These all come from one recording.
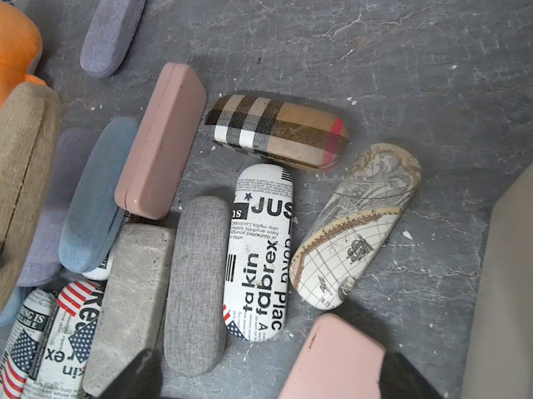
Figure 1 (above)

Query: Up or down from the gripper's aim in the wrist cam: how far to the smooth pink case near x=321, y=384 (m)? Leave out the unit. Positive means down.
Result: 0.158
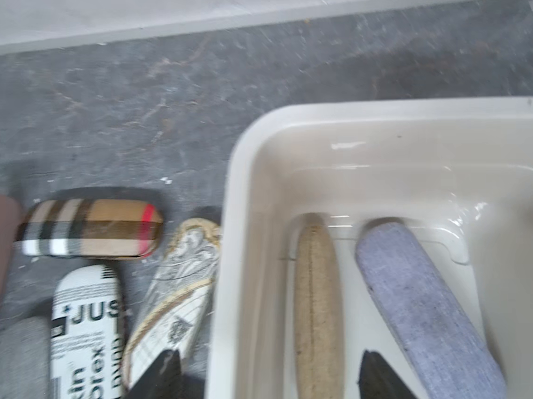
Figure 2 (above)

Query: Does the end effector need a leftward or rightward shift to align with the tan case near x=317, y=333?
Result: right
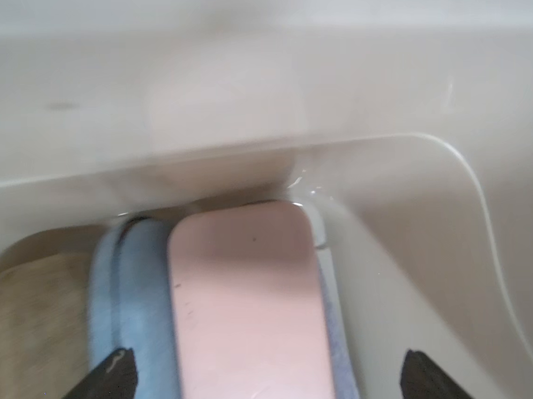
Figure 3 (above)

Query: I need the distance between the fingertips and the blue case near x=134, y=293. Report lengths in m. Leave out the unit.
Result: 0.069
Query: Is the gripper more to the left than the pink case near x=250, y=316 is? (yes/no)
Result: No.
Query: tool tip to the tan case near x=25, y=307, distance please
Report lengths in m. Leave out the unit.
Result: 0.105
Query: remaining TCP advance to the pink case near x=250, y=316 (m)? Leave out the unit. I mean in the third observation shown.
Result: 0.038
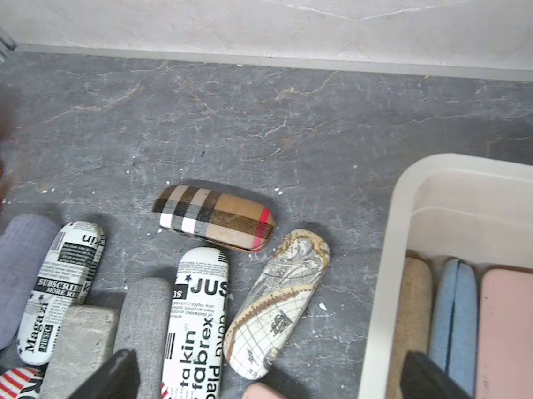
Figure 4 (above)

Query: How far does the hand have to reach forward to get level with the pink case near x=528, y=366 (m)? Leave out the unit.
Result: 0.105
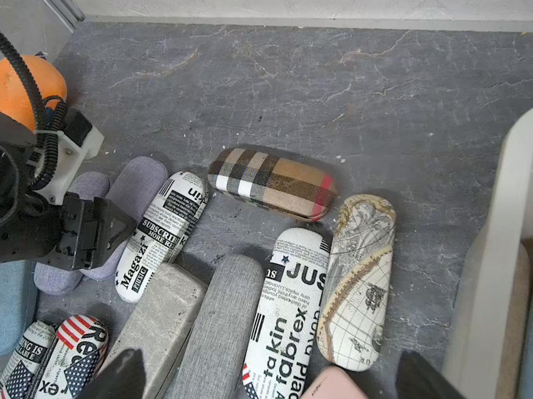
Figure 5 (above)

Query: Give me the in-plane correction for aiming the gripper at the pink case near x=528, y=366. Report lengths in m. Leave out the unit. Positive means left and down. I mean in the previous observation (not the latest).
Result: [-0.203, 0.146]
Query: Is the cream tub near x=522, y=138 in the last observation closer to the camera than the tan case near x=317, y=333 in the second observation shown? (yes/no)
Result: Yes.
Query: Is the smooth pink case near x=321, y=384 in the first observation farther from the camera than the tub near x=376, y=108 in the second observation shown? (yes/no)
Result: Yes.
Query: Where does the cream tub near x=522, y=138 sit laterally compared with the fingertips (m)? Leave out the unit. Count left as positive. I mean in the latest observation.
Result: -0.135
